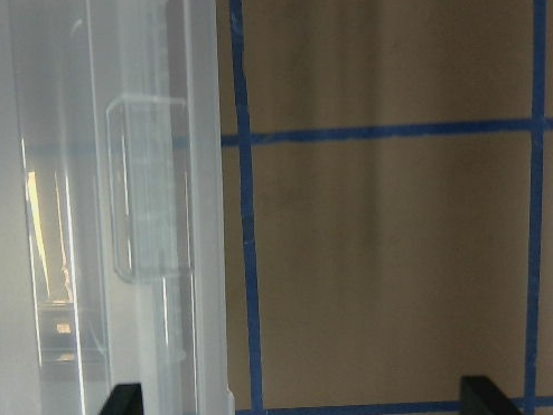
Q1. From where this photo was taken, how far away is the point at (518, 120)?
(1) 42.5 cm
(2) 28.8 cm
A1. (1) 42.5 cm

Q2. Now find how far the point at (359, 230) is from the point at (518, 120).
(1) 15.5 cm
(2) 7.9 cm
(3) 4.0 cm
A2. (1) 15.5 cm

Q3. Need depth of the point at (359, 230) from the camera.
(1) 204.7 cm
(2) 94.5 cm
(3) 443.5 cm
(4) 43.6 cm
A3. (4) 43.6 cm

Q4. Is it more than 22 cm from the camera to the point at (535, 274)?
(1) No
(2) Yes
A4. (2) Yes

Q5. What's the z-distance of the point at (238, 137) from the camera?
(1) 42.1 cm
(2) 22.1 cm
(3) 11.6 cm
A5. (1) 42.1 cm

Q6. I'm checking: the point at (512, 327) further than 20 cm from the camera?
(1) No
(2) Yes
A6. (2) Yes

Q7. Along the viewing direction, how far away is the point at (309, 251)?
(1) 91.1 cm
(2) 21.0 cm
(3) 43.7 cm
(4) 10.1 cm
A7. (3) 43.7 cm

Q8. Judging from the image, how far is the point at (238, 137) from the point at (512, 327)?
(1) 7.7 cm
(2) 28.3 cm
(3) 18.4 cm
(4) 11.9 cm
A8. (2) 28.3 cm

